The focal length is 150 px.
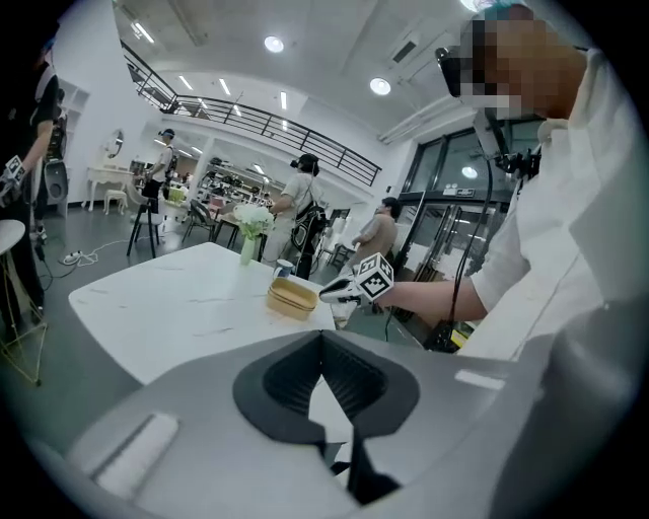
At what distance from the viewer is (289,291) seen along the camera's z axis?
1.872ft

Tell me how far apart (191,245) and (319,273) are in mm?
2627

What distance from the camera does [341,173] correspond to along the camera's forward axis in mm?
4155

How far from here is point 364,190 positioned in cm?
439.8

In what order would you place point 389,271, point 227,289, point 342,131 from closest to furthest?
point 389,271
point 227,289
point 342,131

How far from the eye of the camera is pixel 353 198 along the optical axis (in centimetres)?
461.0

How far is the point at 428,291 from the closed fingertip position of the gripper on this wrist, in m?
0.330

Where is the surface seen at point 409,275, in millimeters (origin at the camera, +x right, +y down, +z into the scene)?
(1807, 363, 2893)

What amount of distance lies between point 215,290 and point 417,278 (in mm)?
3154

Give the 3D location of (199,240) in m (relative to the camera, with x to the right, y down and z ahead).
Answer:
(-2.218, -0.308, 2.352)

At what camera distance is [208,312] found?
33.8 centimetres

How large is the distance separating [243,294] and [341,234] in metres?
4.431

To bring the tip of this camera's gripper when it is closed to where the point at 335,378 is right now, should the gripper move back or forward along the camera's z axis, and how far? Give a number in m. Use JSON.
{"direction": "back", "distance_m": 0.025}

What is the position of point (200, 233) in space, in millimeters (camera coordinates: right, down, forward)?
(-2484, -494, 2654)

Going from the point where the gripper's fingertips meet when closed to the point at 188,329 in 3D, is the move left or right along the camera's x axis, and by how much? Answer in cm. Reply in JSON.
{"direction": "left", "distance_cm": 30.7}

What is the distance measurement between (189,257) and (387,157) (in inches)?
225.51

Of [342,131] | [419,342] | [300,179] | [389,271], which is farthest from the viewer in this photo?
[342,131]

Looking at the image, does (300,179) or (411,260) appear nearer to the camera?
(300,179)

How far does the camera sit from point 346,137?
157.25 inches

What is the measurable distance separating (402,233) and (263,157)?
4.282 metres

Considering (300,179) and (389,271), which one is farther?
(300,179)

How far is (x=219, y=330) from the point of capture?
308mm

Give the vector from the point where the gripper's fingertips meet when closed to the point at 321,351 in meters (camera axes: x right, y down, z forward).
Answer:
(-0.008, 0.010, -0.016)

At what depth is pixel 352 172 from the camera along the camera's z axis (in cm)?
437.9

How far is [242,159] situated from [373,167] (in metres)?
4.189

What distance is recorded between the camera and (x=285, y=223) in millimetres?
1339
